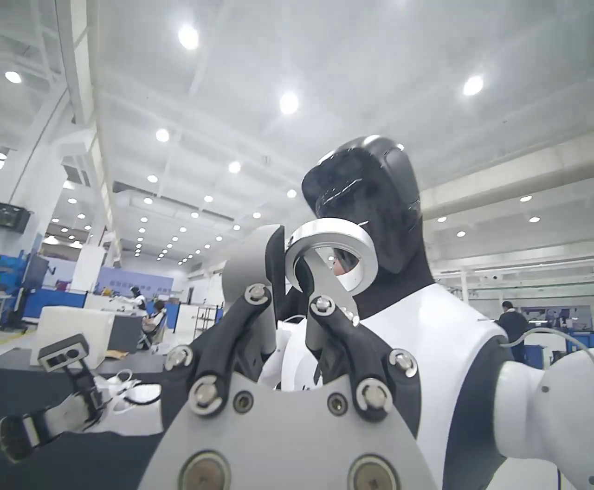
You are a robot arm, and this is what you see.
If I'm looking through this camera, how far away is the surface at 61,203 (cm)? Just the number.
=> 718.6
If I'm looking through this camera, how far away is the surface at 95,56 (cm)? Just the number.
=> 440.5
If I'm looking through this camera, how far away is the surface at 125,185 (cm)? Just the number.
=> 812.5
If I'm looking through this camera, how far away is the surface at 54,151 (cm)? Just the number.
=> 521.8
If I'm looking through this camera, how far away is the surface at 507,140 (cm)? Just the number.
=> 519.7
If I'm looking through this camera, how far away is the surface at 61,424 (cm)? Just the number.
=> 28.6
